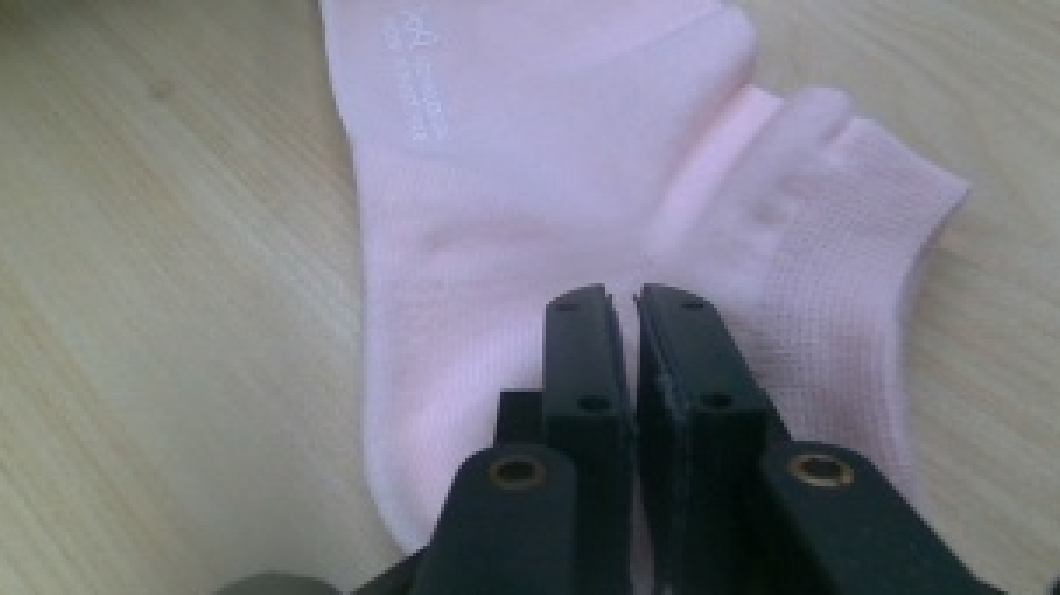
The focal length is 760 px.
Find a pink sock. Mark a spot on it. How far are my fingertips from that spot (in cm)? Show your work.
Where the fingertips would meet: at (618, 351), depth ~ 11.2 cm
Pink sock: at (578, 155), depth ~ 12.6 cm
Forward = object depth - fingertip depth = 12.6 - 11.2 = 1.4 cm
Right of the fingertips ~ -0.5 cm
Down from the fingertips ~ -3.2 cm
Distance = sqrt(forward**2 + right**2 + down**2) = sqrt(1.4**2 + (-0.5)**2 + (-3.2)**2) = 3.5 cm
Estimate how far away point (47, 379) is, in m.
0.124
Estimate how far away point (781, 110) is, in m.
0.124
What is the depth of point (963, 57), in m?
0.154
